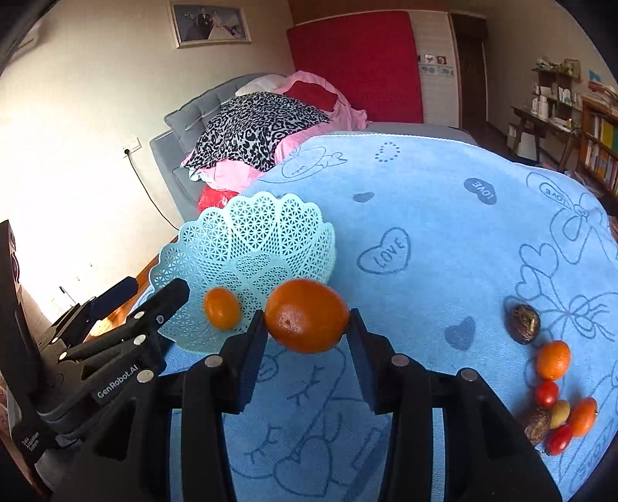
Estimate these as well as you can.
Question: With the blue cartoon-print cloth at 451,234 as the goal, is the required motion of the pale turquoise lattice basket at 247,246 to the left or to the right in the image?
Answer: Right

Question: Horizontally in the photo, is the path from the orange fruit at 305,314 to the blue cartoon-print cloth at 451,234 to the right or to the left?
Answer: Right

Question: Fingers open to 0.06 m. Is the orange fruit at 305,314 too wide for them? True or false?
Answer: False

